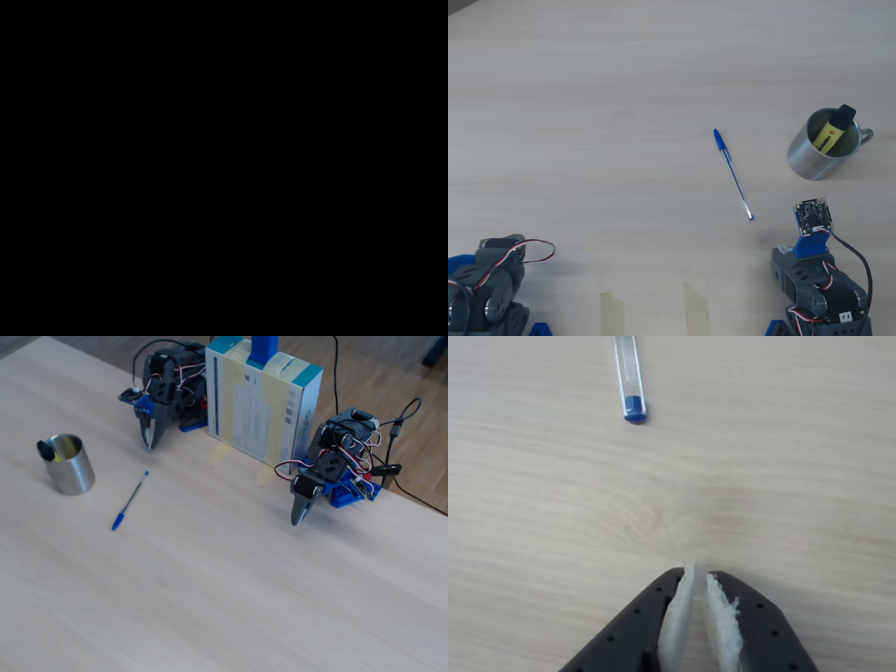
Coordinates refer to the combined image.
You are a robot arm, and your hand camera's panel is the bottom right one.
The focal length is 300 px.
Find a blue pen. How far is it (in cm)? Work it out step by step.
Position in the image: (629, 375)
Endpoints: (617, 374), (641, 371)
Size in the image = √((641 − 617)² + (374 − 371)²) = 24 px
Actual size ≈ 1.1 cm
Depth = focal length × actual size / size in the image = 300 × 1.1 / 24 = 13.8 cm
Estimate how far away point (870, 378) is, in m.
0.135
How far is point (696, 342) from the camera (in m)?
0.141
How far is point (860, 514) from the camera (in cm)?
12.8
